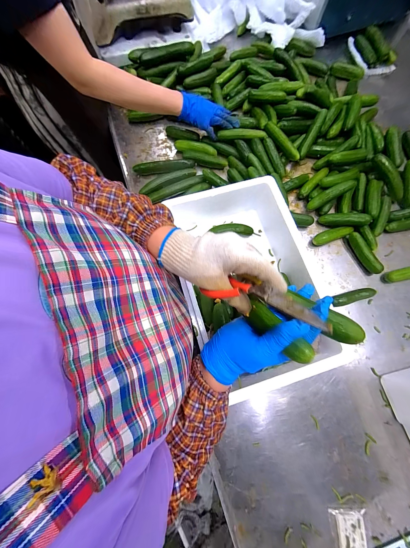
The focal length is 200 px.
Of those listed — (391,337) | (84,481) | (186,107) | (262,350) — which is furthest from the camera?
(186,107)

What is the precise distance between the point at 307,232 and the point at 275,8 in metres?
0.776

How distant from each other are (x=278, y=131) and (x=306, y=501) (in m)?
0.867

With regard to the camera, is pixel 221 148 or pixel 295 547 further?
pixel 221 148

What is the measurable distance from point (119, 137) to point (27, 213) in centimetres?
61.2

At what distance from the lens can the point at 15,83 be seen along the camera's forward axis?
1.633 feet

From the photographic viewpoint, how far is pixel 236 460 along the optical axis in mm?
416

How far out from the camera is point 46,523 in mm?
115

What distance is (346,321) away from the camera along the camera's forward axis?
0.244 meters

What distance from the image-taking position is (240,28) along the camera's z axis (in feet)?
2.404

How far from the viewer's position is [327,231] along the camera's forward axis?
20.81 inches

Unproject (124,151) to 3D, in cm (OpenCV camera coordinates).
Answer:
(-25.1, -38.4, 63.0)

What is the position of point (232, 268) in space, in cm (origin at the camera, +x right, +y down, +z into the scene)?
(3.3, -0.6, 23.8)

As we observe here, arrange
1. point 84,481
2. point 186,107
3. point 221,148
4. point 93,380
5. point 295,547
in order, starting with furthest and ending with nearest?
point 221,148, point 186,107, point 295,547, point 93,380, point 84,481

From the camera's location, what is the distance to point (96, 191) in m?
0.301

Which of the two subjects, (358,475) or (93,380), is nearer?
(93,380)

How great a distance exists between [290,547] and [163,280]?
0.565 m

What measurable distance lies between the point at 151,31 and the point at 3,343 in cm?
96.2

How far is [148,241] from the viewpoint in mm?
281

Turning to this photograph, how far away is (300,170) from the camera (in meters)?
0.602

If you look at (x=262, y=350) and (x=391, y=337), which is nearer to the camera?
(x=262, y=350)

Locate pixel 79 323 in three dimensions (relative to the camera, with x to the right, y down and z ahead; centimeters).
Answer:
(-10.8, 4.2, 17.2)

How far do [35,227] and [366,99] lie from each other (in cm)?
87.2
